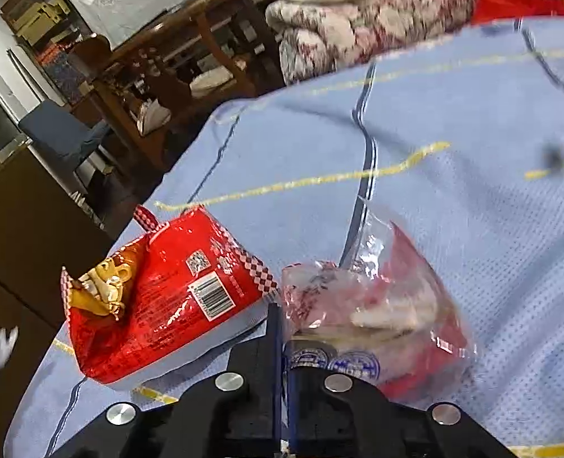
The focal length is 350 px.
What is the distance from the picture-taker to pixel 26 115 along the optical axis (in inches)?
74.48

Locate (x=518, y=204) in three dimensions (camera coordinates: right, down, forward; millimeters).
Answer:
(101, -10, 124)

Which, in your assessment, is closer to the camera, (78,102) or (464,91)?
(464,91)

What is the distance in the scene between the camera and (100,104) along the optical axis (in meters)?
1.42

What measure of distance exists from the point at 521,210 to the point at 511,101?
104 mm

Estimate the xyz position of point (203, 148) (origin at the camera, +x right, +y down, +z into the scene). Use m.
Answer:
(-0.086, -0.089, 0.368)

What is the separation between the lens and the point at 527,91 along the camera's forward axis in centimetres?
17.6

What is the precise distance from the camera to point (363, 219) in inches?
6.97

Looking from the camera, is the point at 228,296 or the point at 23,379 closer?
the point at 228,296

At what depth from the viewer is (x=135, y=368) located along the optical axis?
145 millimetres

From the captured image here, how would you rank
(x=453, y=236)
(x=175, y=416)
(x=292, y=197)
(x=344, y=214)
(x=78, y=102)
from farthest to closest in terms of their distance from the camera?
(x=78, y=102), (x=292, y=197), (x=344, y=214), (x=453, y=236), (x=175, y=416)

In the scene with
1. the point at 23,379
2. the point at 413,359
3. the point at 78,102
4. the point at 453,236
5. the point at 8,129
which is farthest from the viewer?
the point at 78,102

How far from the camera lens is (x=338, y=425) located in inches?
2.70

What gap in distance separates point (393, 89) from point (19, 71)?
10.450 ft

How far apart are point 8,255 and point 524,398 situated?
1.03 metres

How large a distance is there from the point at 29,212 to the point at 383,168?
1.11m

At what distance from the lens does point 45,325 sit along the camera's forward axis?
73.5 cm

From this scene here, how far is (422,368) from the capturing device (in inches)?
3.92

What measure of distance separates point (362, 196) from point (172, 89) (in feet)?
2.99

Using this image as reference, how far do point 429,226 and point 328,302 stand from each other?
2.78 inches

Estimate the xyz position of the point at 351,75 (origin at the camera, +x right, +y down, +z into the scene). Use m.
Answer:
(0.069, -0.153, 0.316)

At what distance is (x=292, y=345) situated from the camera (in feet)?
0.34

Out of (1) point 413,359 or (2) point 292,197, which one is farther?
(2) point 292,197
